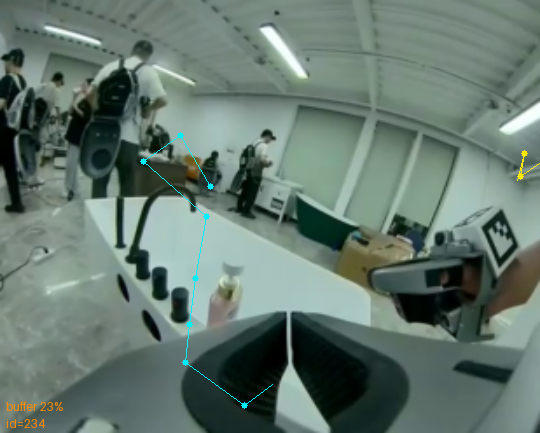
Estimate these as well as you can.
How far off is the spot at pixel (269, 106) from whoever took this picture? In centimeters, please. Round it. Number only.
402
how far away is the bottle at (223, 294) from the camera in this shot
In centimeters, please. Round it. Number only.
31
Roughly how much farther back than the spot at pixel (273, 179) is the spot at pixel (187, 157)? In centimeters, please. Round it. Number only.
143
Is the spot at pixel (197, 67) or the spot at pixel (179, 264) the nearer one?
spot at pixel (179, 264)
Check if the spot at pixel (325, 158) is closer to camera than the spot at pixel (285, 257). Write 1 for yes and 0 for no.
0
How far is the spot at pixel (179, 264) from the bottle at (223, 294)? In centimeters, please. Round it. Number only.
118
